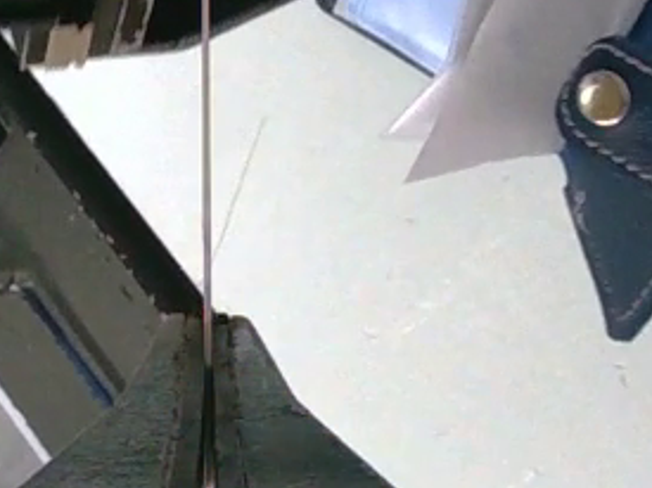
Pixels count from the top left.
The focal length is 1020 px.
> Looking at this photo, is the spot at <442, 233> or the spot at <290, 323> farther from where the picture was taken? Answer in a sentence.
My answer is the spot at <290, 323>.
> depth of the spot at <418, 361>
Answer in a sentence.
Its depth is about 32.7 centimeters.
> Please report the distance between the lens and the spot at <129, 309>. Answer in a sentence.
That's 39.1 centimeters.
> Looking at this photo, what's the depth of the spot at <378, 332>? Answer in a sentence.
It's roughly 33.2 centimeters from the lens.
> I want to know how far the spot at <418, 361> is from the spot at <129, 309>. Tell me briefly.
About 12.4 centimeters, straight-line.
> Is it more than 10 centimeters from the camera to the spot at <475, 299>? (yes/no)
Yes.
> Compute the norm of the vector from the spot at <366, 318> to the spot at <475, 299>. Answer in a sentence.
They're about 4.1 centimeters apart.
